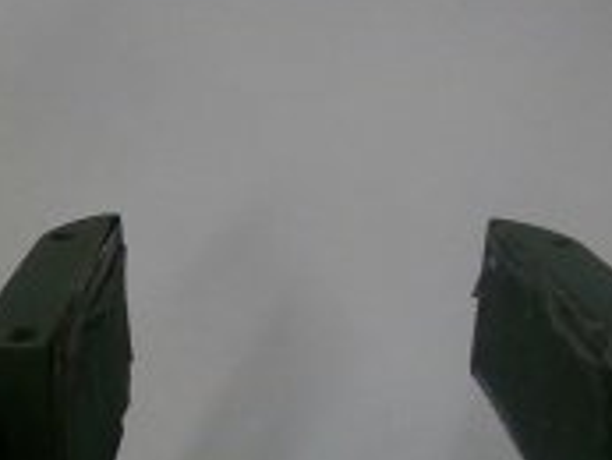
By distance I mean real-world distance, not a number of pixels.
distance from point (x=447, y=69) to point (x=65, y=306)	14 centimeters.
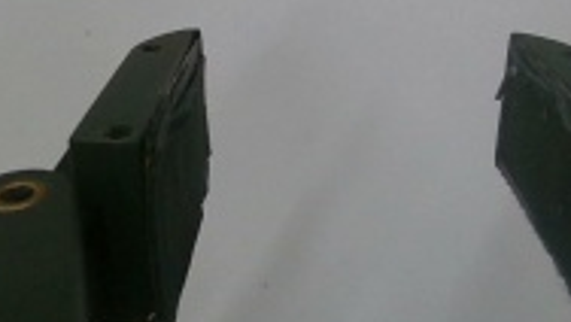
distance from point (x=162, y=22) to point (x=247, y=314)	8 centimeters.
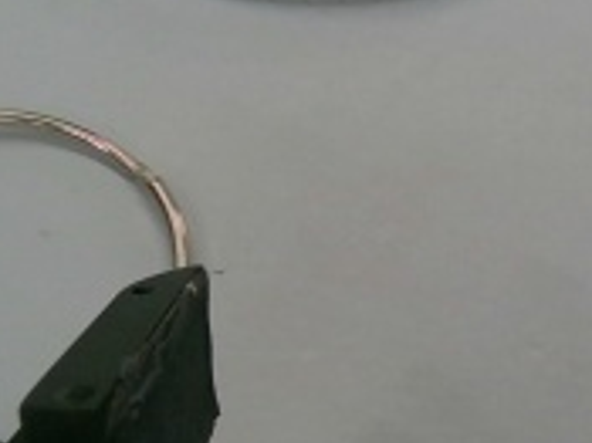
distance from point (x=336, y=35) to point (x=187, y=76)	4 centimeters.
